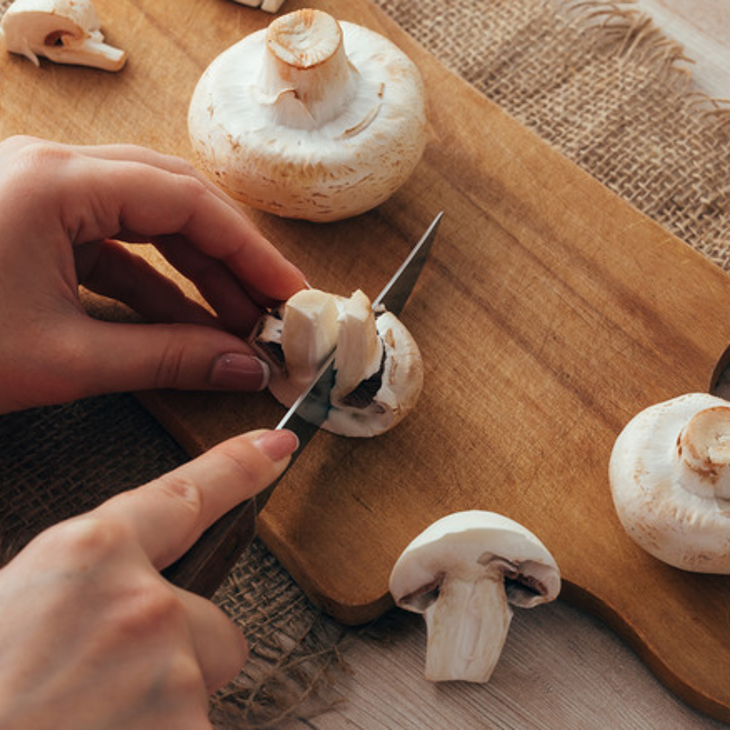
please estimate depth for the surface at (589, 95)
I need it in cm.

The depth is 64.3 cm.

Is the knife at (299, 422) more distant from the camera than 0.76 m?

No.

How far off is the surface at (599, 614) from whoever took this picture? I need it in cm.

The surface at (599, 614) sits about 52.0 cm away.

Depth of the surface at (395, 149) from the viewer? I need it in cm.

55.6 cm, roughly.

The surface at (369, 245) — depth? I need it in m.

Close to 0.586 m.

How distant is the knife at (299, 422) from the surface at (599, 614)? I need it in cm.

Roughly 11.5 cm in a straight line.

